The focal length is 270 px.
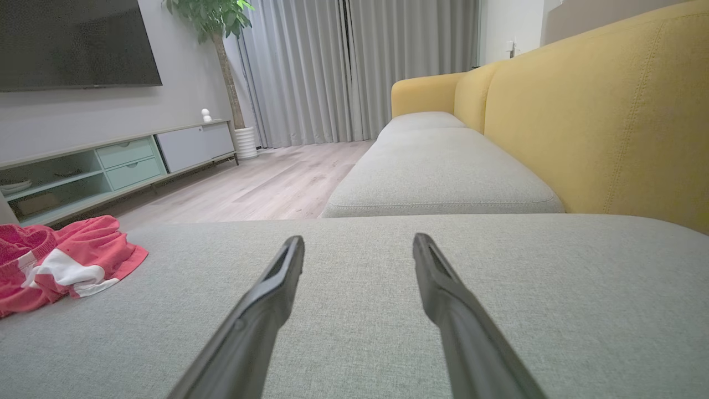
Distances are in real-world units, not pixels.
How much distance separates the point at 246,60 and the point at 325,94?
118.7 cm

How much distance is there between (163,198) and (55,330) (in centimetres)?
224.6

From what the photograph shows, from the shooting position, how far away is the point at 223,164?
3.241 m

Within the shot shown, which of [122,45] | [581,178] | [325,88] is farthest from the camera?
[325,88]

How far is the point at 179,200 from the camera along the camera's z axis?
6.851 feet

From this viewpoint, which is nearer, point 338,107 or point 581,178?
point 581,178

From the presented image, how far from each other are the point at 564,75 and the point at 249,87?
4.054 metres

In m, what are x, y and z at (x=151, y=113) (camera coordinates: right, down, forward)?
(-1.866, -0.988, 2.450)

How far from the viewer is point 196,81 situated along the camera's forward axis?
294.5 cm

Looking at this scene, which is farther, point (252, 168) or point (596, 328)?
point (252, 168)

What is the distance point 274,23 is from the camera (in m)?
3.444

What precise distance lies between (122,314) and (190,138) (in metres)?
2.580

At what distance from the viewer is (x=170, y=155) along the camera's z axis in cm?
222.5

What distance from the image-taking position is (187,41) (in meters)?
2.807

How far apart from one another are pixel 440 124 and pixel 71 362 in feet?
5.899

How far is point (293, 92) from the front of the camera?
3731 millimetres

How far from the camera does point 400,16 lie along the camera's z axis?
3135 millimetres

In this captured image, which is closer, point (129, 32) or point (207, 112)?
point (129, 32)

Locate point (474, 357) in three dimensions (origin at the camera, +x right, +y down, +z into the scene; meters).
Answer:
(0.028, 0.032, 0.063)

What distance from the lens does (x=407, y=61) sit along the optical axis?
329.9 centimetres

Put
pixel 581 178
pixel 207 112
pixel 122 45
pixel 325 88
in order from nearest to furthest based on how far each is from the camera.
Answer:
pixel 581 178
pixel 122 45
pixel 207 112
pixel 325 88

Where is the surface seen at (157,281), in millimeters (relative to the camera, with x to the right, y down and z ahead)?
(-257, 78, 349)

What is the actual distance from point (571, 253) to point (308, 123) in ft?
12.879
